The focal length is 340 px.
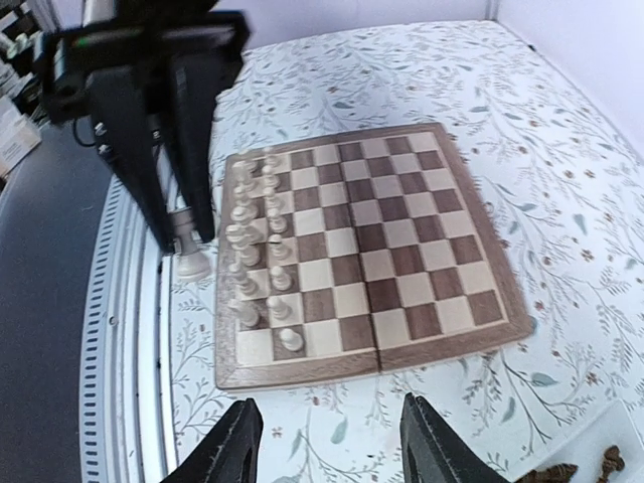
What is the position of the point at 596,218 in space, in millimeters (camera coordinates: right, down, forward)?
(342, -26, 336)

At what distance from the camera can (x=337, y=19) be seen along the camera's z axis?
0.673 meters

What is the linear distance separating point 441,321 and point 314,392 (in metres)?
0.127

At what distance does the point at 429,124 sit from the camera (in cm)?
41.3

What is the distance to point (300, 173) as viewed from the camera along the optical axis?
0.389 metres

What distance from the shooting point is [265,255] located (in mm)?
337

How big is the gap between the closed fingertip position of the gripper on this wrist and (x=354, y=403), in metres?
0.204

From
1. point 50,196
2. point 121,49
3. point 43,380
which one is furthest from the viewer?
point 50,196

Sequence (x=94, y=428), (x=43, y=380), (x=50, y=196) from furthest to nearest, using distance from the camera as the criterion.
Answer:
(x=50, y=196) > (x=43, y=380) > (x=94, y=428)

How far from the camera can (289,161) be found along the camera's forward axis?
15.82 inches

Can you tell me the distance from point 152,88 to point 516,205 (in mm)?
384

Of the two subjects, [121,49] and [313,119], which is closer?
[121,49]

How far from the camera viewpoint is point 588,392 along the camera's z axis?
0.784 ft

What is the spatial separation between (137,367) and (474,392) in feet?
1.095

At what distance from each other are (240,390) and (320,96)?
436 mm

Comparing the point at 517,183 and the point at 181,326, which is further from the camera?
the point at 517,183

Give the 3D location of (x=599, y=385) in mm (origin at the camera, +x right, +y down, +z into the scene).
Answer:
(271, 144, 240)

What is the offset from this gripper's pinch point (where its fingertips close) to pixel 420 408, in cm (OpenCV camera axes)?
(2.5, -0.7, -1.0)

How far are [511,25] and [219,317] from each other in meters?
0.870

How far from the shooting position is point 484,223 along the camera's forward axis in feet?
1.070

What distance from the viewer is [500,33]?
0.605m

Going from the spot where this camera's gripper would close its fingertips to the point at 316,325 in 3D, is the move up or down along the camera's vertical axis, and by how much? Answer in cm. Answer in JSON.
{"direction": "down", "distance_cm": 2.2}

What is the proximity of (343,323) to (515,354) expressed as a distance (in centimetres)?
16.7

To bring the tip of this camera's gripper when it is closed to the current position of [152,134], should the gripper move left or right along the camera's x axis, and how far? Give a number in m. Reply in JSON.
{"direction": "left", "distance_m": 0.068}

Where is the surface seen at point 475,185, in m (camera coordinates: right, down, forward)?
(0.183, -0.065, 0.383)

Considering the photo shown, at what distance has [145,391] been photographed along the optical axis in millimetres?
294

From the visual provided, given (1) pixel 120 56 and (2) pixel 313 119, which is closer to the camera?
(1) pixel 120 56
